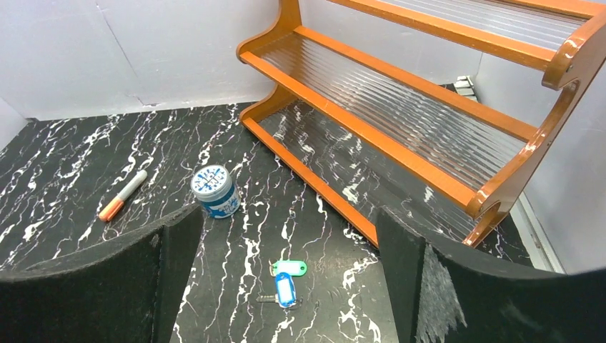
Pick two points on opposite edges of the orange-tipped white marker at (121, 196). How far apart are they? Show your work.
Real size ≈ 11.7 cm
Edge pixels: (102, 219), (145, 171)
Size in pixels = √((145 − 102)² + (219 − 171)²) = 64 px
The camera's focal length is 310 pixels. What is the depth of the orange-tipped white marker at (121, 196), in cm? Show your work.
Distance = focal length × real size ÷ size in pixels = 310 × 11.7 ÷ 64 = 56.7 cm
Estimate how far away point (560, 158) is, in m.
0.414
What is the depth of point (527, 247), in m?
0.426
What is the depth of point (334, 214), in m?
0.506
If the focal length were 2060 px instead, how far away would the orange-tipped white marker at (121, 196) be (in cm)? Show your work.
Distance = focal length × real size ÷ size in pixels = 2060 × 11.7 ÷ 64 = 376.6 cm
